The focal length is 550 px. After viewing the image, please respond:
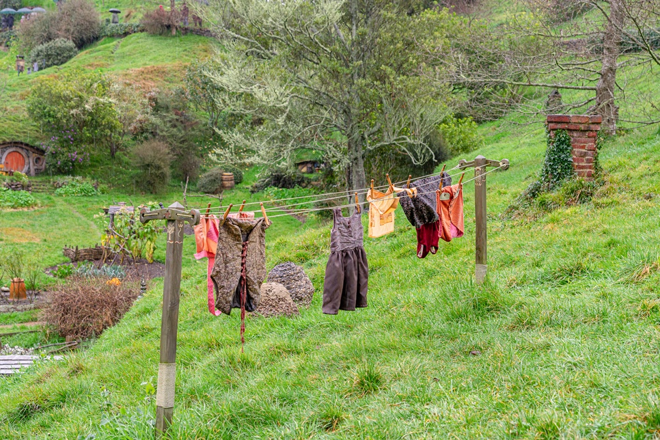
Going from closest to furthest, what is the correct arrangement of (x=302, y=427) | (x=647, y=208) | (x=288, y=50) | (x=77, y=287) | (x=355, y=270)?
(x=302, y=427) → (x=355, y=270) → (x=647, y=208) → (x=77, y=287) → (x=288, y=50)

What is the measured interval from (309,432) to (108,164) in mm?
29615

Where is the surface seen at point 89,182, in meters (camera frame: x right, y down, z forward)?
(-12.32, -1.90, 28.14)

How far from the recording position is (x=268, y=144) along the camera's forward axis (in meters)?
17.9

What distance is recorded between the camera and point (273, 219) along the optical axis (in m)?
23.5

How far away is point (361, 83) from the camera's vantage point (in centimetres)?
1620

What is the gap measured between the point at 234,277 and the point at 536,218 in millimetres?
5472

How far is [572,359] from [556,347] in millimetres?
268

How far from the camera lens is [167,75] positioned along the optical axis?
39844 mm

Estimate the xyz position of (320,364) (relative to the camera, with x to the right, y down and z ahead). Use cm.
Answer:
(-8, 130, 495)

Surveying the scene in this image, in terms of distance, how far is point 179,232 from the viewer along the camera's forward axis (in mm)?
3961

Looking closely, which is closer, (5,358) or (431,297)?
(431,297)

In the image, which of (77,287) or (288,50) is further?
(288,50)

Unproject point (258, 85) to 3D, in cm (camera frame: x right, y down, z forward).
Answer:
(-204, -386, 1575)

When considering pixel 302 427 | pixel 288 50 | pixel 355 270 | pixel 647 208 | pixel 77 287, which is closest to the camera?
pixel 302 427

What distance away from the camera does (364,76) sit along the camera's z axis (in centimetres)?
1731

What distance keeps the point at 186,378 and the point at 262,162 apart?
12.1 m

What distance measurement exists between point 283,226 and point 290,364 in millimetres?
17470

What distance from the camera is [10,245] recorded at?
18.7 m

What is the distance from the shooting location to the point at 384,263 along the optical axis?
8398 millimetres

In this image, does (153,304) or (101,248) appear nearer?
(153,304)

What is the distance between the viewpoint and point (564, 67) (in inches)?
505

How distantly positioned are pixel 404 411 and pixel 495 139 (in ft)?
61.5
